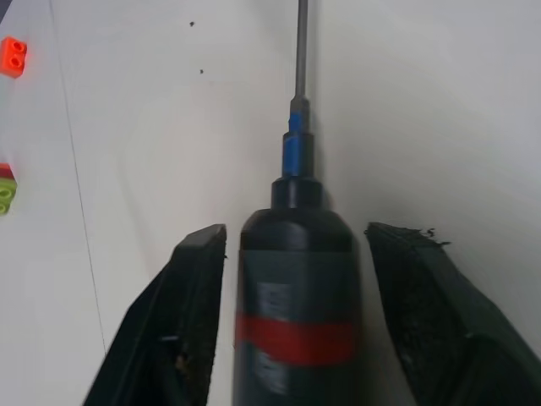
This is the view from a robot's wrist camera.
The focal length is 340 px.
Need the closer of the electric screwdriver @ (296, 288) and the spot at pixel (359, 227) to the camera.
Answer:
the electric screwdriver @ (296, 288)
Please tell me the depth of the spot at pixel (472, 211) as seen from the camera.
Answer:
9.3 centimetres
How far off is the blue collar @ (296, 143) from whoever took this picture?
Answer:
10.8 centimetres
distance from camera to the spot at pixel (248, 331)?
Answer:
9.5 centimetres
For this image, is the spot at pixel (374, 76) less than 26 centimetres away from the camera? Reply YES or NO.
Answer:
YES
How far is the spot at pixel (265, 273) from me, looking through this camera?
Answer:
9.5 centimetres
